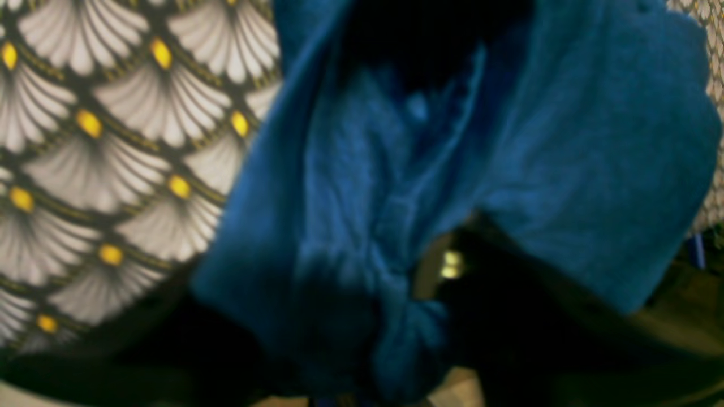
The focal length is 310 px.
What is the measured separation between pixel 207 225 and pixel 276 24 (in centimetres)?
6.1

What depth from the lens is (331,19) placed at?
8.1 cm

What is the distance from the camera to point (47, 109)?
0.072 meters

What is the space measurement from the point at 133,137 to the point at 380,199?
68 mm

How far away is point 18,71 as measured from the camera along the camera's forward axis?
68 millimetres

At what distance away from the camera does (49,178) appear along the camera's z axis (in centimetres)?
7.5

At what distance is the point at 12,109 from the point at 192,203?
0.043m

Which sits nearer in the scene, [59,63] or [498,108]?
[59,63]

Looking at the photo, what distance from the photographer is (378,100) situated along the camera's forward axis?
86 mm

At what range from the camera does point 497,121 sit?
0.094m

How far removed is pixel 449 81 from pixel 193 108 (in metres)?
0.073

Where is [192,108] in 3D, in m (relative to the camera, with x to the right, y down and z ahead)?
(-0.048, -0.027, 0.084)

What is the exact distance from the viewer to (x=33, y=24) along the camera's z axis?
0.067 metres

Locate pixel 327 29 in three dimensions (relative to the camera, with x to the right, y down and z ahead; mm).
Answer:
(-10, -46, 79)

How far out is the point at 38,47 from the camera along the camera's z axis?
0.225ft
